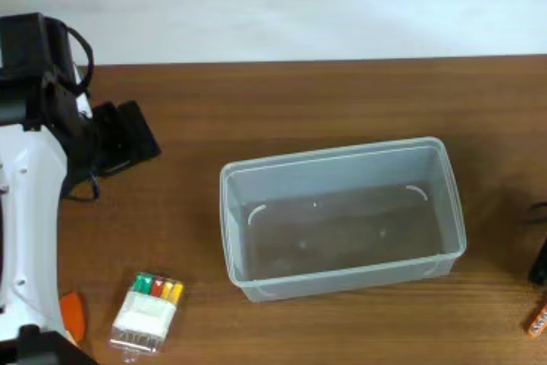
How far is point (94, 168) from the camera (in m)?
0.71
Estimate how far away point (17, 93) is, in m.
0.54
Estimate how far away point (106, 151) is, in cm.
72.0
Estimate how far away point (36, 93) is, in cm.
54.2
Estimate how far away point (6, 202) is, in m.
0.50
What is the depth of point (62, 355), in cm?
45.7
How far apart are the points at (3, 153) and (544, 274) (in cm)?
59.2
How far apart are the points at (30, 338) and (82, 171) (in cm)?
29.9
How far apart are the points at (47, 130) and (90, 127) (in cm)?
13.8
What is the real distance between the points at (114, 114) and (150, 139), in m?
0.04
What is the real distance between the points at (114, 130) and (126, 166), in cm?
4.0
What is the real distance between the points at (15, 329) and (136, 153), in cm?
31.3
